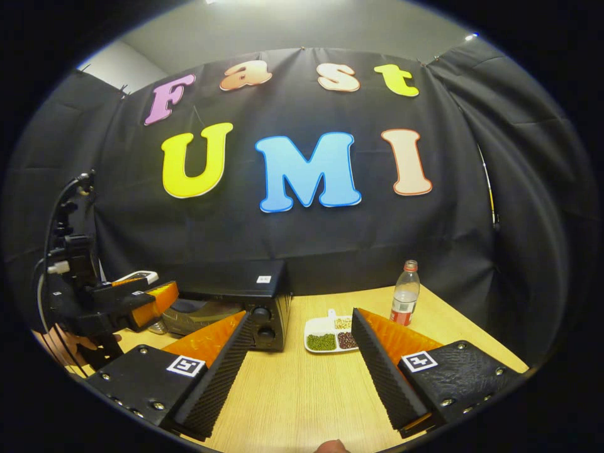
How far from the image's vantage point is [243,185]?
66.8 cm

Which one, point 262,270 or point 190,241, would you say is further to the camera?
point 190,241

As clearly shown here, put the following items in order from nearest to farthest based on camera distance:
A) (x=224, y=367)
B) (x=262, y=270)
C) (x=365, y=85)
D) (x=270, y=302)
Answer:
(x=224, y=367) < (x=270, y=302) < (x=262, y=270) < (x=365, y=85)

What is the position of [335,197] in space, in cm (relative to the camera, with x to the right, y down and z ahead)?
(11.3, -10.8, 66.3)

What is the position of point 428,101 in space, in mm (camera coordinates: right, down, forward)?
(607, -679, 638)

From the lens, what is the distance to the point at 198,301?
0.37 m

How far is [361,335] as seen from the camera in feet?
0.37

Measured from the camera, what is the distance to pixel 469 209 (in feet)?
2.12

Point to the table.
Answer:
(296, 390)

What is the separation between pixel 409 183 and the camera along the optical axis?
0.66 m

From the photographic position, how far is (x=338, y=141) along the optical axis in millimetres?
649

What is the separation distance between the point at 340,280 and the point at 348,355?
0.35m

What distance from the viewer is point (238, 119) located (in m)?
0.65

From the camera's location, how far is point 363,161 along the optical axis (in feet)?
2.16

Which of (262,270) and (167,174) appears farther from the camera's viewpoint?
(167,174)

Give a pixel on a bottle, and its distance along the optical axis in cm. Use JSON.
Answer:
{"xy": [405, 300], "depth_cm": 38.8}

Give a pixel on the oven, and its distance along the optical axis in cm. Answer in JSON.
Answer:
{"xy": [245, 302], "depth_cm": 36.0}

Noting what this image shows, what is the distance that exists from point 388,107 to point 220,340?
0.94m

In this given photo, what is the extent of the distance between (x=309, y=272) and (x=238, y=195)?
15.42 inches

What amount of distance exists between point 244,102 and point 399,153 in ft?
2.12
